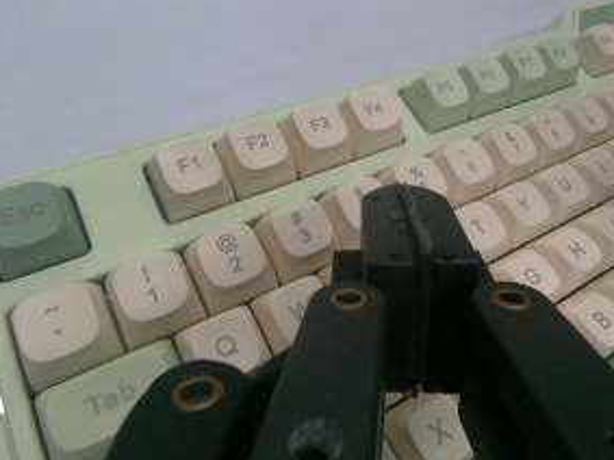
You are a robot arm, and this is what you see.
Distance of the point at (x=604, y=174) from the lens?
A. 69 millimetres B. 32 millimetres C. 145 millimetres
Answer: C. 145 millimetres
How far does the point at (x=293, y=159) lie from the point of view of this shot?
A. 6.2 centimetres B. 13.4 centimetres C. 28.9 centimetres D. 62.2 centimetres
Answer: B. 13.4 centimetres
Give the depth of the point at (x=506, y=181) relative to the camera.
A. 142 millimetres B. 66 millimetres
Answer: A. 142 millimetres
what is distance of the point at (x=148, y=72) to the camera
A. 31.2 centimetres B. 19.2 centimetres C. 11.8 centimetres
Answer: B. 19.2 centimetres
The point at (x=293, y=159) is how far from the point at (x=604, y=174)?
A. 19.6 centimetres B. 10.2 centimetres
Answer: B. 10.2 centimetres
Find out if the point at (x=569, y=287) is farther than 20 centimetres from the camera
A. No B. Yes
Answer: A. No
